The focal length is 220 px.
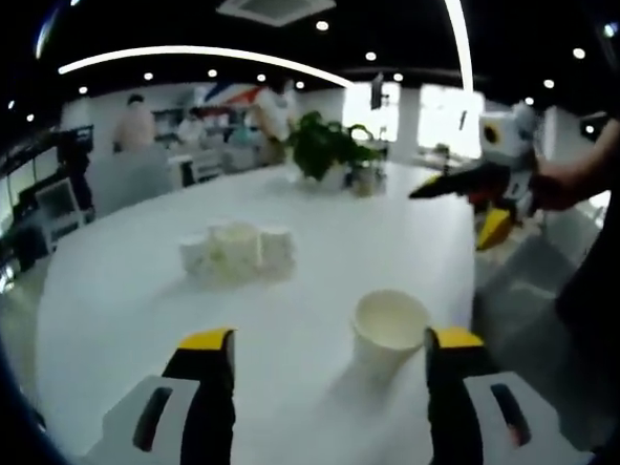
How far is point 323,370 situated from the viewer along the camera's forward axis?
0.22 metres

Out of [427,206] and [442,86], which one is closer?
[427,206]

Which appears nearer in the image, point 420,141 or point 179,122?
point 179,122

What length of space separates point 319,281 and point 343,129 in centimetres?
62.1

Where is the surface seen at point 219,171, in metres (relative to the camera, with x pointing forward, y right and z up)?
(2.697, -1.191, 0.795)

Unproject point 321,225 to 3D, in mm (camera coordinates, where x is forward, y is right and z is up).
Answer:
(582, 30, 19)

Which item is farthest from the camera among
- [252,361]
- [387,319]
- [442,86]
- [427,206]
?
[442,86]

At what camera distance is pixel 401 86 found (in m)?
4.35

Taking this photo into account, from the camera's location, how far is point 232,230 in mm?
364

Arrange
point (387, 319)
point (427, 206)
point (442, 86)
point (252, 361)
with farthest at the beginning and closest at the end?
1. point (442, 86)
2. point (427, 206)
3. point (252, 361)
4. point (387, 319)

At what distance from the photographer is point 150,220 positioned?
2.044ft

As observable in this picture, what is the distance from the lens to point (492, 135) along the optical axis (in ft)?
0.59

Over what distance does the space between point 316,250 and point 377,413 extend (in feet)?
1.11

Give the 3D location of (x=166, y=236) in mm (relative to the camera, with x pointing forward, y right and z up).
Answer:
(515, -390, -9)

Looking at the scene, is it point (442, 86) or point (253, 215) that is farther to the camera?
point (442, 86)

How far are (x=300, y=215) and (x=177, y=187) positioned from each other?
2485 millimetres

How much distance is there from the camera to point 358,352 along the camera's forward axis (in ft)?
0.60

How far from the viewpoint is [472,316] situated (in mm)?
284

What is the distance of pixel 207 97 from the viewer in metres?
4.18

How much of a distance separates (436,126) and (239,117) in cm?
430.4

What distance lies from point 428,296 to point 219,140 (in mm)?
3334

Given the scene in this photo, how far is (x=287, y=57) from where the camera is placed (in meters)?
3.85

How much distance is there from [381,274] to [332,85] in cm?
646.7
